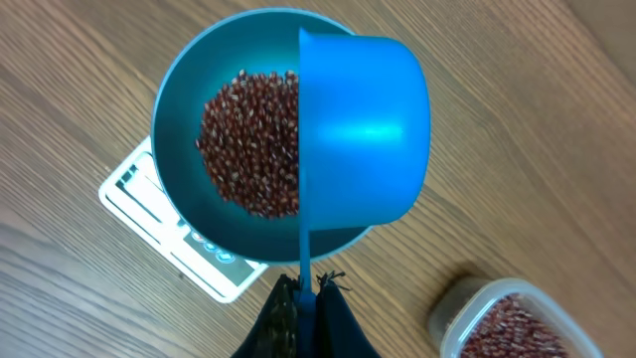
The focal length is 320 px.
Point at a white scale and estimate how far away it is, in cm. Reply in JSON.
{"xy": [224, 273], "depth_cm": 29.2}
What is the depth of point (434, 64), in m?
0.33
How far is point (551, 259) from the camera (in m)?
0.37
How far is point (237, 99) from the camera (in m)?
0.26
